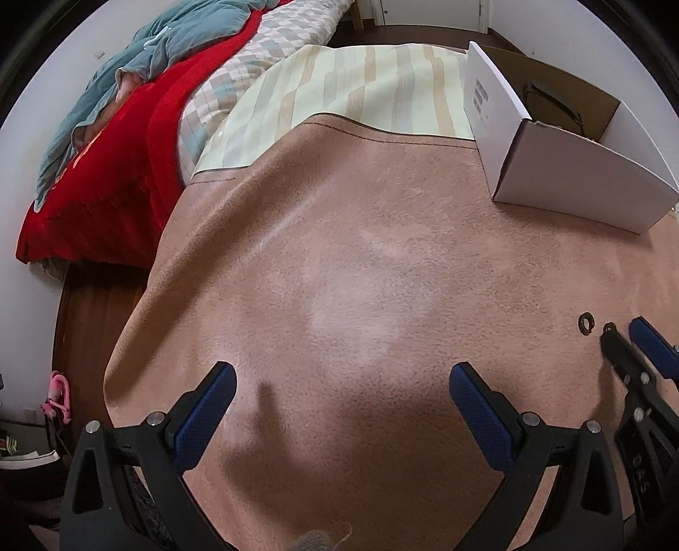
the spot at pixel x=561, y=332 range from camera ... 11.1 centimetres.
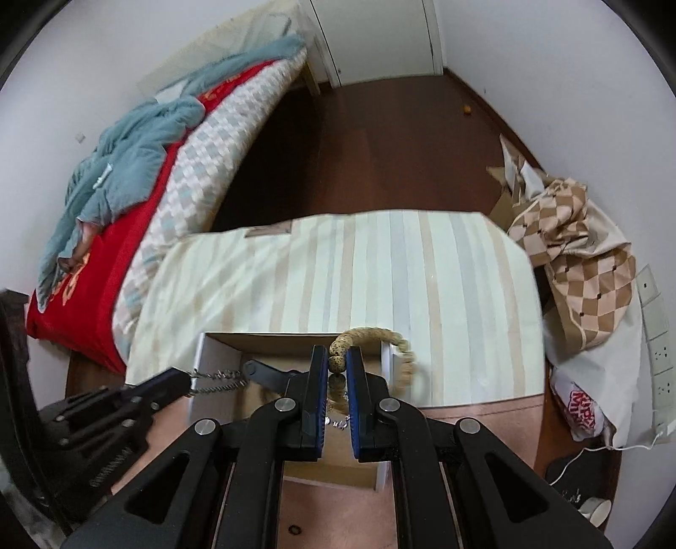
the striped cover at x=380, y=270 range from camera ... 29.3 centimetres.
